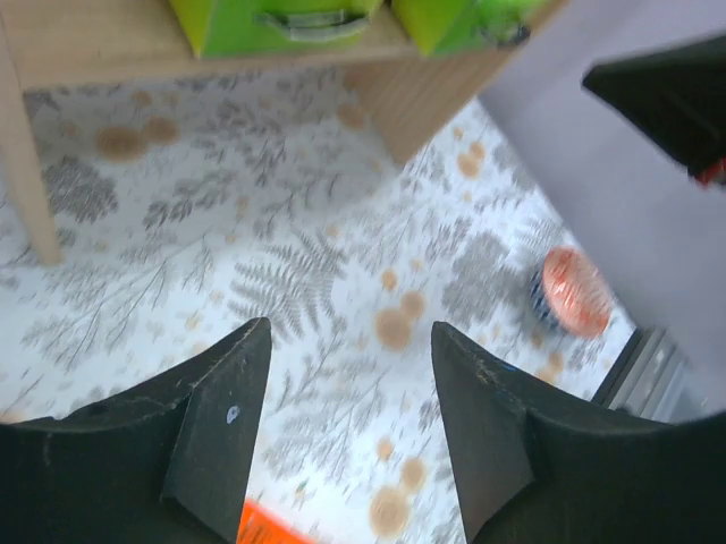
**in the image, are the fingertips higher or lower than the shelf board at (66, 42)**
Lower.

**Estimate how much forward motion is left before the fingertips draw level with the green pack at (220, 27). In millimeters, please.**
About 127 mm.

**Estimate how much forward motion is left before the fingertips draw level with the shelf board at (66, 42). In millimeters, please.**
About 107 mm.

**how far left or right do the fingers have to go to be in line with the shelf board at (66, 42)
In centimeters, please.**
Left 11.8 cm.

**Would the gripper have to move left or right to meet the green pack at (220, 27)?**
Left.

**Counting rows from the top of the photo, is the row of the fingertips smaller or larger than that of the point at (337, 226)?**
Larger.

